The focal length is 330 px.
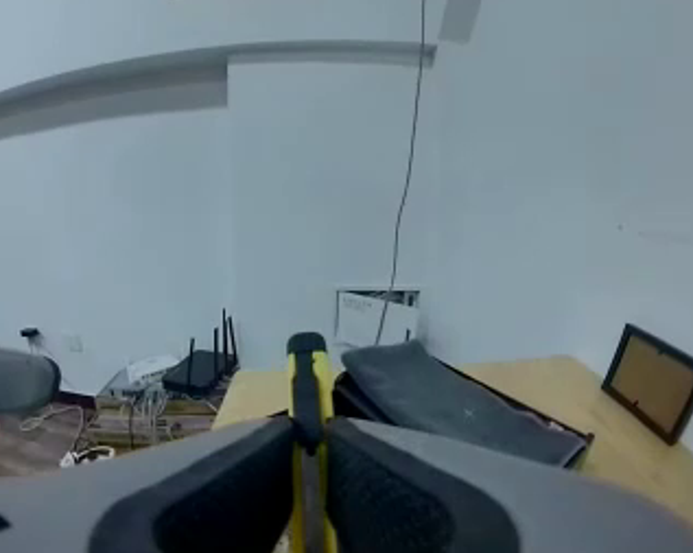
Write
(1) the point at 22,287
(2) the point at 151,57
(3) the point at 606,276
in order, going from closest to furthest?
(3) the point at 606,276 → (2) the point at 151,57 → (1) the point at 22,287

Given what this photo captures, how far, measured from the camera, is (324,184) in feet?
3.324

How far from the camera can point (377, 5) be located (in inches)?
32.38

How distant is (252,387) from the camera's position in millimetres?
470

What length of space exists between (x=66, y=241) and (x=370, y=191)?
4.002 ft

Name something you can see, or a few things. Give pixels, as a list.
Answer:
- yellow utility knife (307, 479)

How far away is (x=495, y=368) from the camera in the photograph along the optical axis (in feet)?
1.737

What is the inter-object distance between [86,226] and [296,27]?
1067 mm

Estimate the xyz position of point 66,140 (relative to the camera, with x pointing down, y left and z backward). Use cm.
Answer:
(-52.9, 108.8, -96.1)

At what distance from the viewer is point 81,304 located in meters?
1.130

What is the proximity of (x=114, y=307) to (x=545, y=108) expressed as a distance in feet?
5.032

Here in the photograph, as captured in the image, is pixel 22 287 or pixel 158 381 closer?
pixel 158 381

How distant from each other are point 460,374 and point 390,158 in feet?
2.609

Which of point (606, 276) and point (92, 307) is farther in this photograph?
point (92, 307)

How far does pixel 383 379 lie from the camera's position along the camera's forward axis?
1.171 feet

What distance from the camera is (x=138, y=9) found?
75.7 centimetres

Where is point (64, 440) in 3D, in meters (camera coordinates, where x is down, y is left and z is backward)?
(0.740, 1.198, -1.054)

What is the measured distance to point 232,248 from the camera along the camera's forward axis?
3.422 feet
